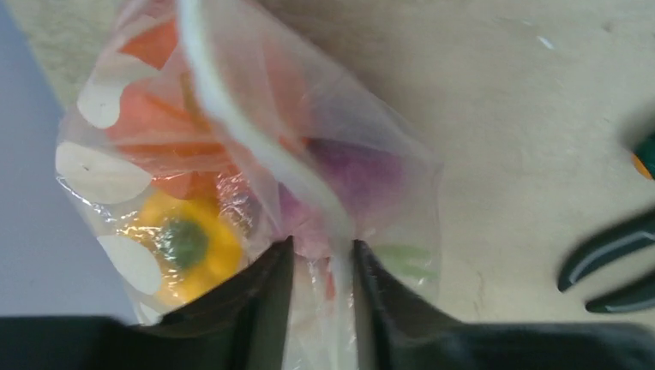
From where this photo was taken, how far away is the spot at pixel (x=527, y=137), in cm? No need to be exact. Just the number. 21
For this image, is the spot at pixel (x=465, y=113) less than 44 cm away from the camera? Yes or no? yes
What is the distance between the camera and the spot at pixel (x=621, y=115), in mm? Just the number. 186
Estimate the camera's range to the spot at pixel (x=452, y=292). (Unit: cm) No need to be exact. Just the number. 29
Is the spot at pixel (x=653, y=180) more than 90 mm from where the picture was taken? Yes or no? yes
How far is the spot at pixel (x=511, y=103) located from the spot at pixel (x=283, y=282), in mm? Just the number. 167
